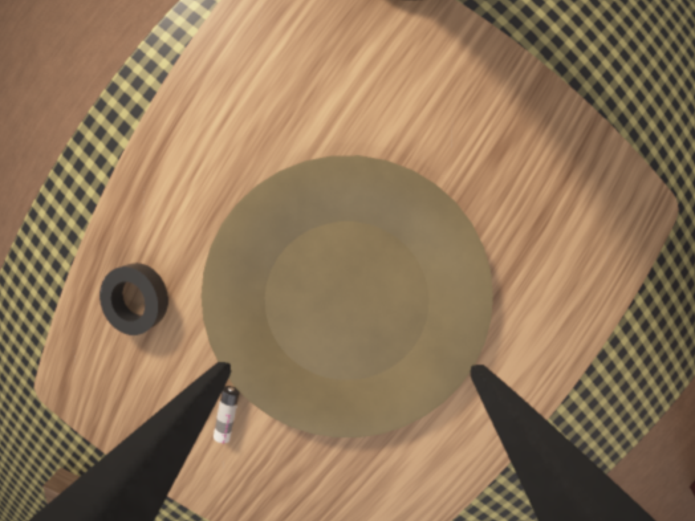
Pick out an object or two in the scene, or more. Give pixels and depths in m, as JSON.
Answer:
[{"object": "plate", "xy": [346, 296], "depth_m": 0.291}, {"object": "battery", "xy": [226, 414], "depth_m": 0.295}]

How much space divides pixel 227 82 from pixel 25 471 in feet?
1.64

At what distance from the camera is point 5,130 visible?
104.0cm

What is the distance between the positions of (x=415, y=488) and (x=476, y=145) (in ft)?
0.97

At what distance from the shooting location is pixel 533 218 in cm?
28.5

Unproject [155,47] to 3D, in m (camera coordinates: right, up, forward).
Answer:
(-0.152, 0.173, 0.268)

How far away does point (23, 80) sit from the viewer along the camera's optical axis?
1.01m

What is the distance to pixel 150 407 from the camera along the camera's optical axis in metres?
0.31

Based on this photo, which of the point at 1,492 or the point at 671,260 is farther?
the point at 1,492

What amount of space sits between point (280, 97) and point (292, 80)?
16 mm

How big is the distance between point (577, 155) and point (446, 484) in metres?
0.30

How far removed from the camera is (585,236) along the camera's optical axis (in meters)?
0.29

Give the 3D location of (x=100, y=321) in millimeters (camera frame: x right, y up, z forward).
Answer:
(-213, -52, 300)

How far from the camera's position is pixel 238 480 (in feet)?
1.06

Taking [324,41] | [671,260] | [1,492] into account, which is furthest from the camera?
[1,492]

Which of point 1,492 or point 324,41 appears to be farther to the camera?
point 1,492

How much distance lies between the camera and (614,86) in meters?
0.27

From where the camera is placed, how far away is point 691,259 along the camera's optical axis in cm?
29.1
